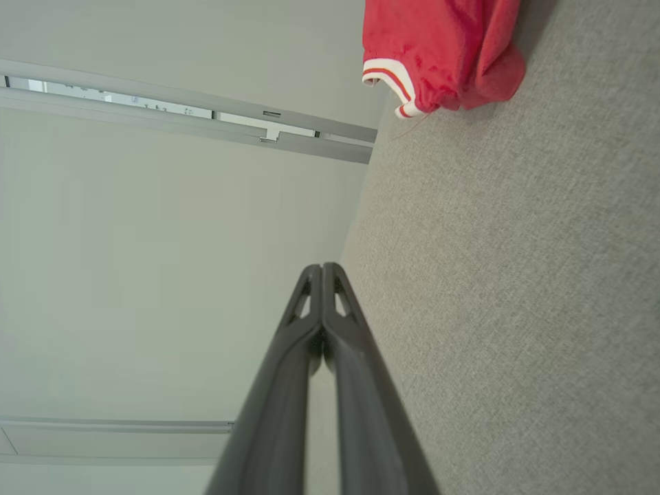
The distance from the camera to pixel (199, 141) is 26.5 in.
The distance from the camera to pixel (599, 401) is 5.4 in.
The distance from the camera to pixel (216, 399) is 43.3 in.
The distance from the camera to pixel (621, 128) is 5.4 in.
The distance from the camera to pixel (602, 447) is 5.2 in.
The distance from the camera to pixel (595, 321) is 5.5 in.
